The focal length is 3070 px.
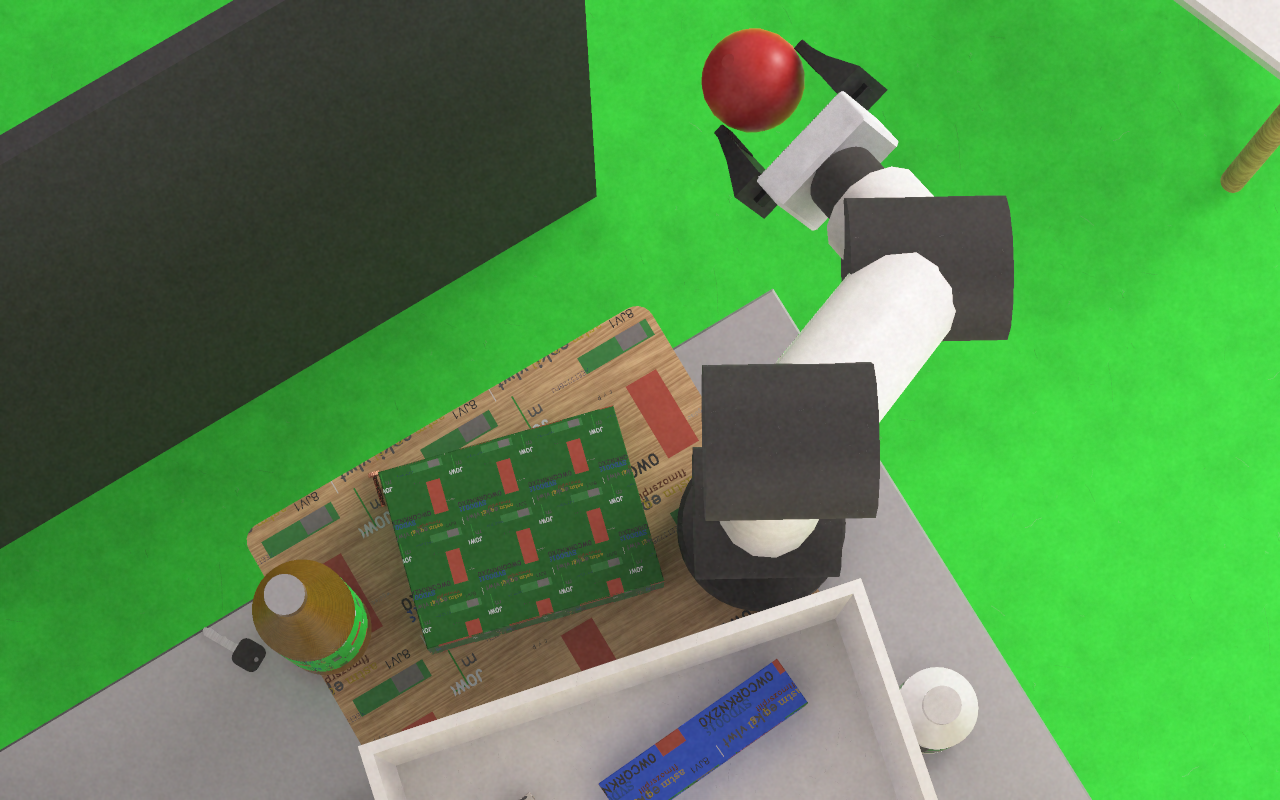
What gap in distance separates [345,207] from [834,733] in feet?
2.50

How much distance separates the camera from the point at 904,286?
2134 millimetres

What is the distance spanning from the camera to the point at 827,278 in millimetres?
3512

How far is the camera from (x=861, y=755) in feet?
8.28

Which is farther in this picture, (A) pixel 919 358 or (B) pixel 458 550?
(B) pixel 458 550

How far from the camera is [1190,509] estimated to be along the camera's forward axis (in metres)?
3.47

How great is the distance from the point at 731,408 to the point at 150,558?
1575mm

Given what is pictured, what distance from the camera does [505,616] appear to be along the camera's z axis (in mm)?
2484

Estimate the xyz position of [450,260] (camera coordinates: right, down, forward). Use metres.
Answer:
(-0.210, -0.155, 3.405)

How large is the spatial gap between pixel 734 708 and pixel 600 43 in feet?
4.13

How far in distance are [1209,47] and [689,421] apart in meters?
1.24

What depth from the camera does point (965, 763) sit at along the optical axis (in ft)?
8.29

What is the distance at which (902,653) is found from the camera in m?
2.54

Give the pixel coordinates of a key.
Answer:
[240,650]

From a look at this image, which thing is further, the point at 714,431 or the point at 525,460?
the point at 525,460

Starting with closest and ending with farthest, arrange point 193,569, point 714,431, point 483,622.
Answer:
point 714,431 < point 483,622 < point 193,569

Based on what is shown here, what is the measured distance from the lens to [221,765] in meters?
2.52

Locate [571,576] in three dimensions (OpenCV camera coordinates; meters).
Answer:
(-0.055, 0.143, 2.489)
